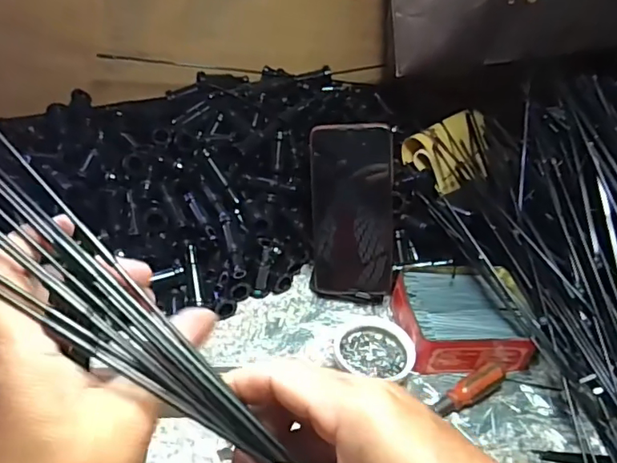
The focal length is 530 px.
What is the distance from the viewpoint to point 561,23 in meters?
0.619

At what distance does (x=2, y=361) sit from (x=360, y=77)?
670 millimetres

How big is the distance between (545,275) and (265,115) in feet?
1.212

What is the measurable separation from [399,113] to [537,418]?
418mm

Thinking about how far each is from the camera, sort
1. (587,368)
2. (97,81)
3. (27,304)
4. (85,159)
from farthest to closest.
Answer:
(97,81) → (85,159) → (587,368) → (27,304)

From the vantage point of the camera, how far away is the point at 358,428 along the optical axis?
0.173m

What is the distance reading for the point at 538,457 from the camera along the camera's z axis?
44.8 cm

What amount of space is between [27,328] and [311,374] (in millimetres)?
107

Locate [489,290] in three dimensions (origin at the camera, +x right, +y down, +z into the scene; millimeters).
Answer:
(186, 61, 546)

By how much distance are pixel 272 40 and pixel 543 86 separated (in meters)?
0.336

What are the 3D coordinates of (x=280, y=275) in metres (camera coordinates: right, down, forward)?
(-0.029, 0.046, 0.551)

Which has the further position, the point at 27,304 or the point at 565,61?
the point at 565,61

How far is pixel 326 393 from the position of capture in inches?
7.23

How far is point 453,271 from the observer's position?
0.550 m

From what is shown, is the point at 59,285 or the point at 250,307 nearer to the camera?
the point at 59,285

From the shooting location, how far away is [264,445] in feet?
0.665

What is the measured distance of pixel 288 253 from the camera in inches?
23.00

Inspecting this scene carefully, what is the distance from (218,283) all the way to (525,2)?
18.13 inches

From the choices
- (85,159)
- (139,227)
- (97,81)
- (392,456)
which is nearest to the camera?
(392,456)

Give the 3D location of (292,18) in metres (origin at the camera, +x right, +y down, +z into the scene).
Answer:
(-0.021, -0.272, 0.696)

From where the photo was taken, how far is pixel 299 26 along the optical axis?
0.703m

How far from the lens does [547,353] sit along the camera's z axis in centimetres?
48.4
